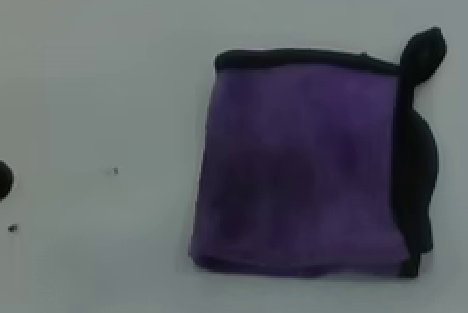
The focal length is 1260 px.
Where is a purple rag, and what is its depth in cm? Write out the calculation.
Location: (309, 166)
Opposite edges: (205, 141), (438, 157)
Span in the image = √((438 - 205)² + (157 - 141)²) = 234 px
Physical span ≈ 11.1 cm
Depth = focal length · physical span / span in the image = 1260 · 11.1 / 234 = 59.8 cm
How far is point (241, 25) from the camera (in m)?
0.651
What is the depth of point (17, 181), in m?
0.610
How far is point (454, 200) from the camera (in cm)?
58.3
